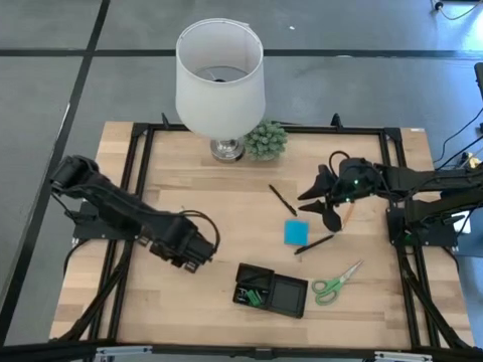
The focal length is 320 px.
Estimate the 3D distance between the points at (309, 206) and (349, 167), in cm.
16.9
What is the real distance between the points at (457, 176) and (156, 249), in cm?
75.5
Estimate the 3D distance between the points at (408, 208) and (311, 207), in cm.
30.5
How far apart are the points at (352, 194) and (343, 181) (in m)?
0.04
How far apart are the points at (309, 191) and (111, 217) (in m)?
0.55
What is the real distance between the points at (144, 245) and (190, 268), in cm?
13.7
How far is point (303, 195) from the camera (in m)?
0.89
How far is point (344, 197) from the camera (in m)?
0.81
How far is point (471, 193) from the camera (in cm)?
78.5
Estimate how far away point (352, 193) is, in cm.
80.3
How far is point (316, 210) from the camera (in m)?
0.86
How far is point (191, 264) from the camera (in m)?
0.85
